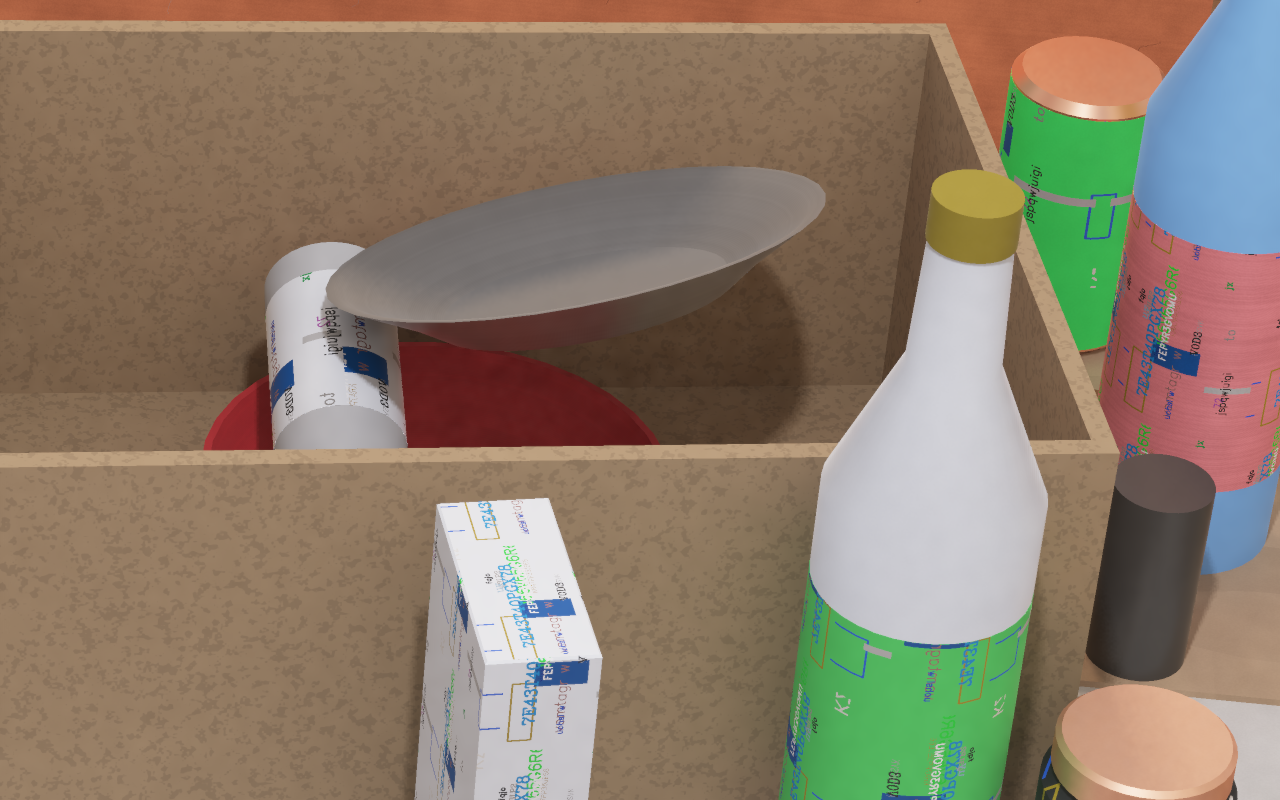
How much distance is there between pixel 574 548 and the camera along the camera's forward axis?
1566 mm

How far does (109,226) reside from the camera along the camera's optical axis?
1.81m

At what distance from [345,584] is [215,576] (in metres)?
0.04

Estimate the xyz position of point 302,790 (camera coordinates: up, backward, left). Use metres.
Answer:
(-0.137, -1.608, 0.118)

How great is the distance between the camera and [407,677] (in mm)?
1587

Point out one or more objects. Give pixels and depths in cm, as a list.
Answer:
- bottle (925, 541): 149.4 cm
- cylinder (1150, 567): 172.6 cm

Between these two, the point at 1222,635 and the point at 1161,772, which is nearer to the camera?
the point at 1161,772

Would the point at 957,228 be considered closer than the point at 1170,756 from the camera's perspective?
Yes

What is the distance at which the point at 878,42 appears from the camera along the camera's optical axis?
1813mm

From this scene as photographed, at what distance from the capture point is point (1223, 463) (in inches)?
70.38

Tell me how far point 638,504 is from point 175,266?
1.095 ft

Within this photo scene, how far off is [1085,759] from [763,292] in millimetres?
373

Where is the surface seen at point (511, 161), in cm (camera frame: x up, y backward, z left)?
(9.5, -181.9, 5.1)

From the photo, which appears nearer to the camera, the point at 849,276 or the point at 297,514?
the point at 297,514

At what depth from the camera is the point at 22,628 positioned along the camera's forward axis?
1551mm

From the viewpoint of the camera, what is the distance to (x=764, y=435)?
6.127ft

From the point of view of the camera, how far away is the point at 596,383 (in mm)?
1885

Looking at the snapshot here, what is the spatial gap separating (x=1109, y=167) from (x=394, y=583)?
455mm
